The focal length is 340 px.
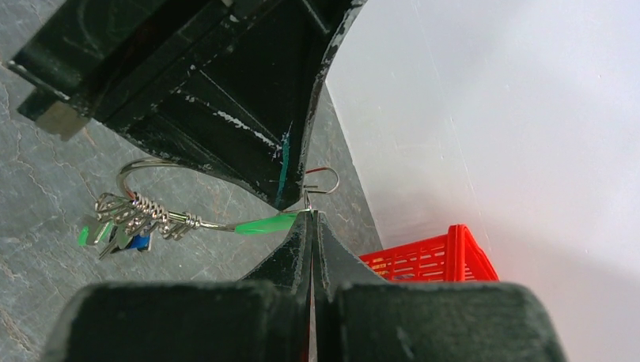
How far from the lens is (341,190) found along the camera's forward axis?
2.437ft

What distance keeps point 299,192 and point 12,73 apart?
1.168 ft

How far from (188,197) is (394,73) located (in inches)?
19.00

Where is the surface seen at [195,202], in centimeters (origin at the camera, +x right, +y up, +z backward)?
(-16.6, -2.9, -45.4)

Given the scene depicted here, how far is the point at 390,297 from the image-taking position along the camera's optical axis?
0.034 metres

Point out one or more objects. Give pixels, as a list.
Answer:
- keyring (141, 165)
- green key (263, 223)

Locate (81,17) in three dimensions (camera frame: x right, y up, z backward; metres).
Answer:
(-0.045, 0.031, -0.063)

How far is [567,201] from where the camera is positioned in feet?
2.036

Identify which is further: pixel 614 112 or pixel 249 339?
pixel 614 112

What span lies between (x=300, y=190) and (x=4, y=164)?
0.322 meters

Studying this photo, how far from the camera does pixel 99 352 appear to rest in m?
0.030

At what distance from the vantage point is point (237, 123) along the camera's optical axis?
11.5 centimetres

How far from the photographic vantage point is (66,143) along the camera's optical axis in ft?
1.141

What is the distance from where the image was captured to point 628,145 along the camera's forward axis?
556 millimetres

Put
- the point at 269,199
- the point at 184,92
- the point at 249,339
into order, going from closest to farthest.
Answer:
the point at 249,339
the point at 184,92
the point at 269,199

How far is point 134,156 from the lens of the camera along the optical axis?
401 millimetres

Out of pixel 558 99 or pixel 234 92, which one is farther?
pixel 558 99

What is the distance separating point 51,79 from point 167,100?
34 mm
